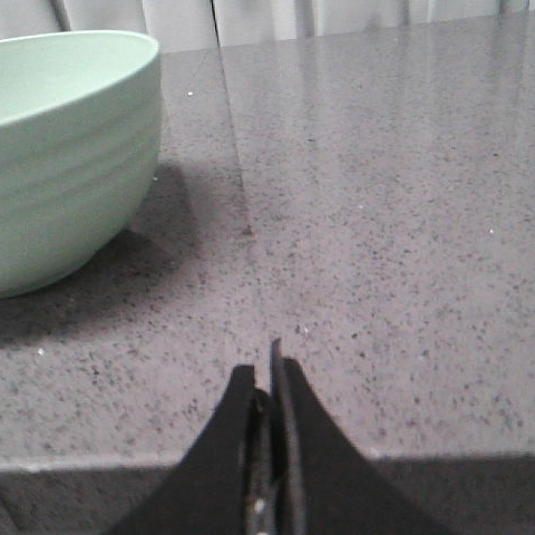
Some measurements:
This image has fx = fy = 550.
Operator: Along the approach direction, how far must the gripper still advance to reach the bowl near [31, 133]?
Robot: 10.1 cm
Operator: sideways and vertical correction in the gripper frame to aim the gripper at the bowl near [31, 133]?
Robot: 8.4 cm left, 4.2 cm up
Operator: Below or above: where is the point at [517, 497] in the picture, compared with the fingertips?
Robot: below
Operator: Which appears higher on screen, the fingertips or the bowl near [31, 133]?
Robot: the bowl near [31, 133]
